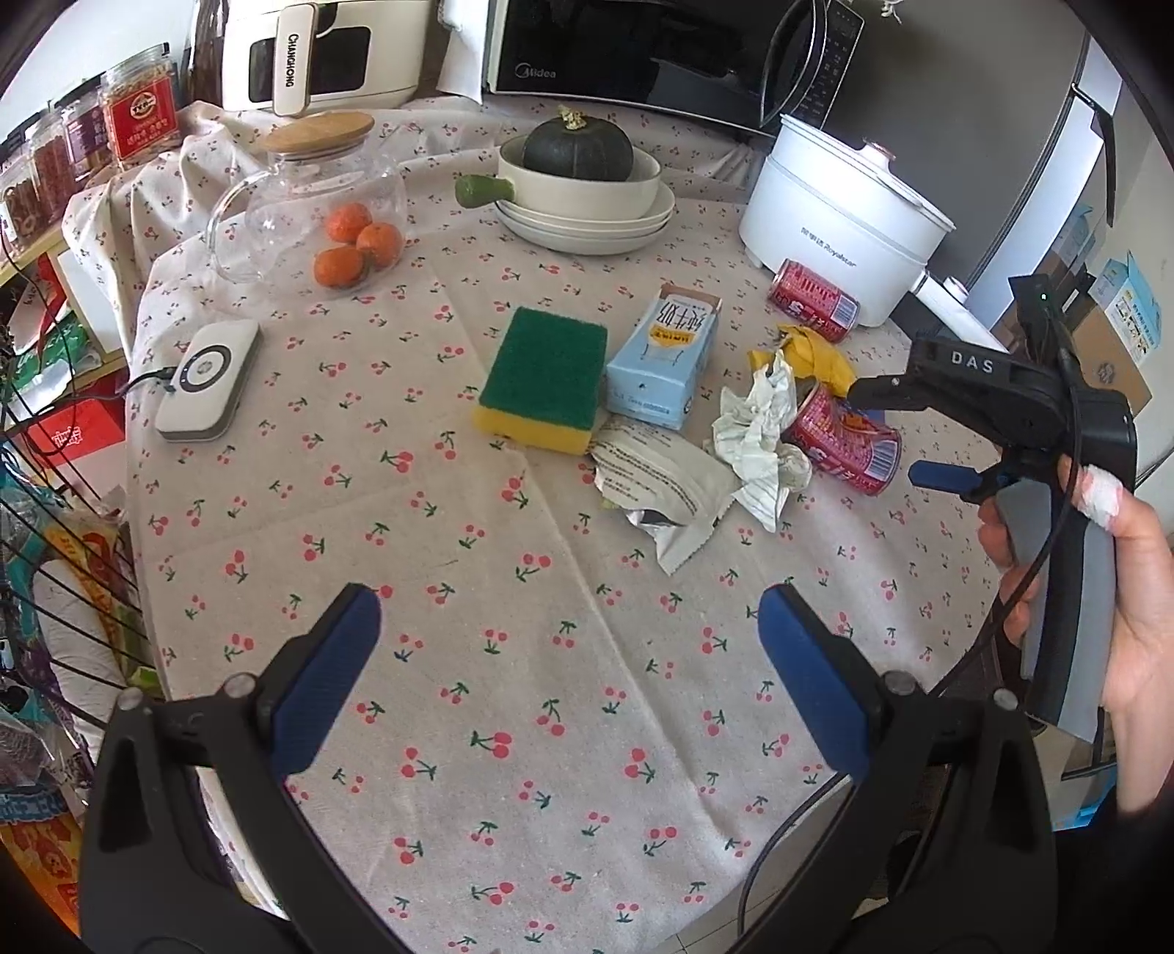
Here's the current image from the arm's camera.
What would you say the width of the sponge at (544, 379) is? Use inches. Looks like 2.3 in.
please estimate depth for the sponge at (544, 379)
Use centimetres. Its depth is about 23.5 cm.
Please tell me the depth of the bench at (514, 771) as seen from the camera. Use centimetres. Maybe 15.8 cm.
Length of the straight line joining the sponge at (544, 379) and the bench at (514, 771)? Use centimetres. I get 19.2 cm.
